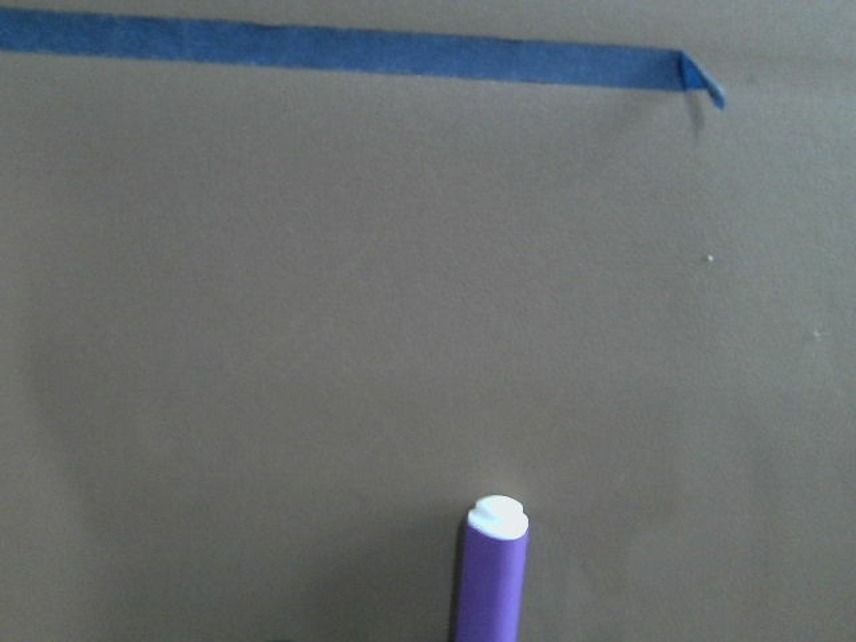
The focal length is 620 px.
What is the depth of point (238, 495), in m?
0.163
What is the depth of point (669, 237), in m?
0.160
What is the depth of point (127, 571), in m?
0.164
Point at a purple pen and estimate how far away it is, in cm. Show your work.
Pixel: (498, 522)
Edge pixels: (462, 567), (523, 572)
Size in the image = √((523 - 462)² + (572 - 567)²) = 61 px
True size ≈ 1.6 cm
Depth = focal length × true size / size in the image = 620 × 1.6 / 61 = 16.3 cm
